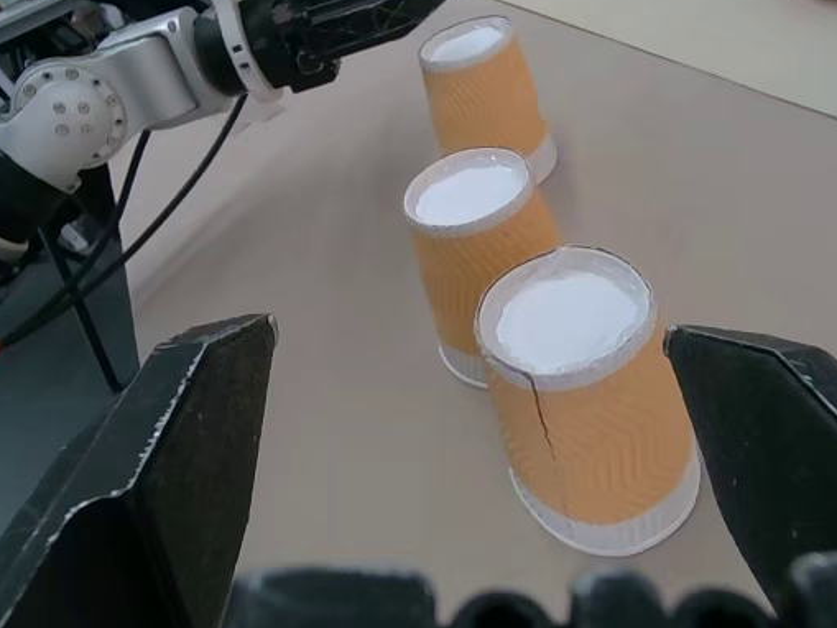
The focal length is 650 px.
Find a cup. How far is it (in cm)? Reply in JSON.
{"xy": [602, 451], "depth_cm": 19.1}
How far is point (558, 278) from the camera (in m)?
0.205
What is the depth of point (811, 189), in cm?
31.3
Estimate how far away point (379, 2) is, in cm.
33.5
